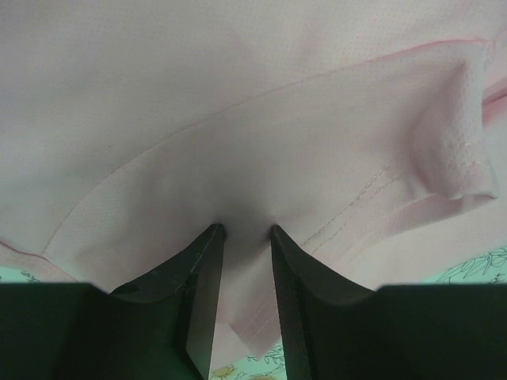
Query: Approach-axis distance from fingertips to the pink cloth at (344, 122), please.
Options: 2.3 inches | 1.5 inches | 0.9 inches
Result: 0.9 inches
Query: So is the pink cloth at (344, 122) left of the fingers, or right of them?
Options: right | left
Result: right
